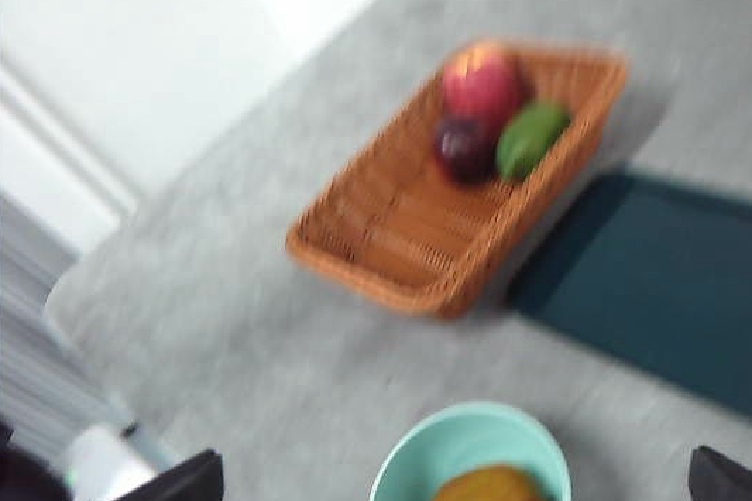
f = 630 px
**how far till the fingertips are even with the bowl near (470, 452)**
24.8cm

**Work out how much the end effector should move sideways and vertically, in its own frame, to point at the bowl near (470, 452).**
right: 0.9cm, down: 16.0cm

